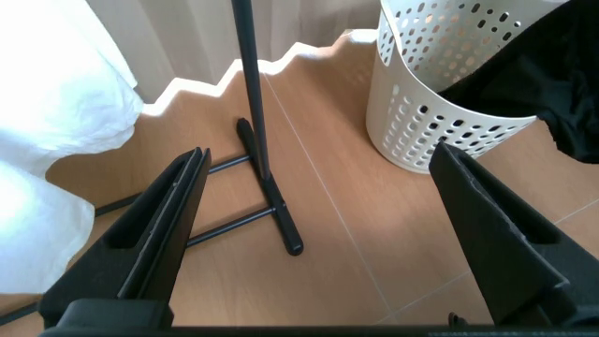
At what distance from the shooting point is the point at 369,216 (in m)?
0.777

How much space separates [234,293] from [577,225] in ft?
2.894

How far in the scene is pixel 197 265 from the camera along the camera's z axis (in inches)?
27.88

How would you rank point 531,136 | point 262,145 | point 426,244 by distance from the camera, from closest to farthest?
1. point 262,145
2. point 426,244
3. point 531,136

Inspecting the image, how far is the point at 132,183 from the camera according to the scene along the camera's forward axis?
79.1cm

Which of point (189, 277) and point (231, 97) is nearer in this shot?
point (189, 277)

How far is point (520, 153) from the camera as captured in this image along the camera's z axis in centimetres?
87.5

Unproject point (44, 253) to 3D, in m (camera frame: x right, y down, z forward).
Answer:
(-0.304, 0.105, 0.368)

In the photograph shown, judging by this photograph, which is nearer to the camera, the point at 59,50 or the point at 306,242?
the point at 59,50

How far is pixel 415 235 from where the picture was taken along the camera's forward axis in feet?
2.491

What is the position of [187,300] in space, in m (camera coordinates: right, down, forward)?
(-0.238, 0.295, 0.672)

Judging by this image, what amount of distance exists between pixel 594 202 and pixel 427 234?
1.580 ft

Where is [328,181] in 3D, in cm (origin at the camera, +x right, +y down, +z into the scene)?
(8.9, 3.7, 82.0)

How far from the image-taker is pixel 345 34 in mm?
990

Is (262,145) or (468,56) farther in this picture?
(468,56)

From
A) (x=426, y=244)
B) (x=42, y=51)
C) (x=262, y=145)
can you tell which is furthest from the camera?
(x=426, y=244)

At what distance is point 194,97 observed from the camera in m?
0.929

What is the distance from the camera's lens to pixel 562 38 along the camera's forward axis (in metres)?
0.515

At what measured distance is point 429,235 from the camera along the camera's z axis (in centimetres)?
76.1

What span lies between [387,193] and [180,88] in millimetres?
678

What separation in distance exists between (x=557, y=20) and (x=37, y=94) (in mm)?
801

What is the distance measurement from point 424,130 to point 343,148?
26.5cm

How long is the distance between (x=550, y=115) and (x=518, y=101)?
0.191 ft
